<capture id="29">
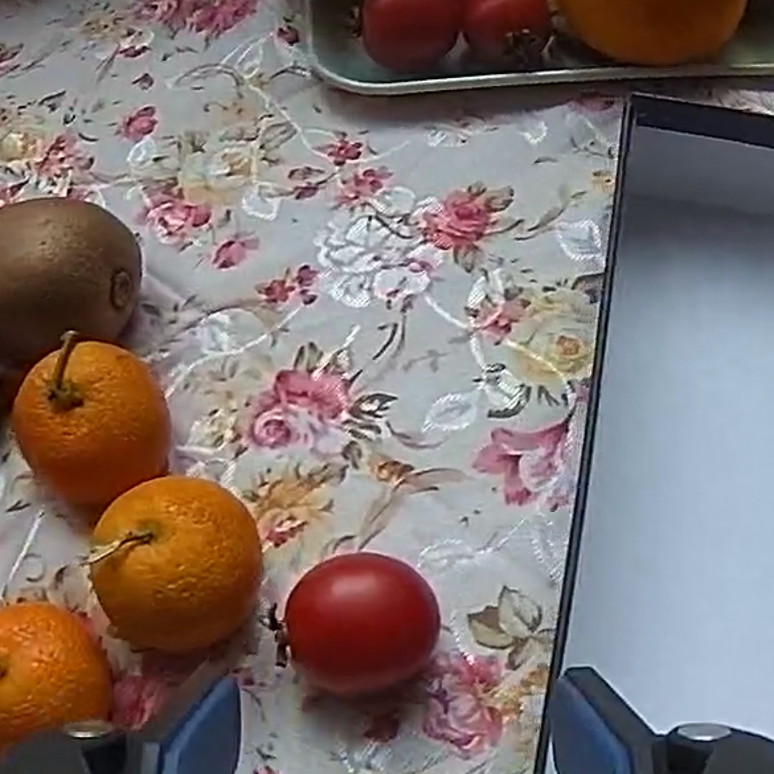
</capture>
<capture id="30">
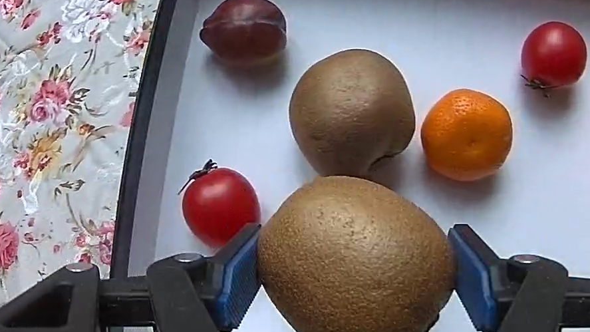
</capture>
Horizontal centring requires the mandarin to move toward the left.
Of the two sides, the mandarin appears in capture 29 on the left.
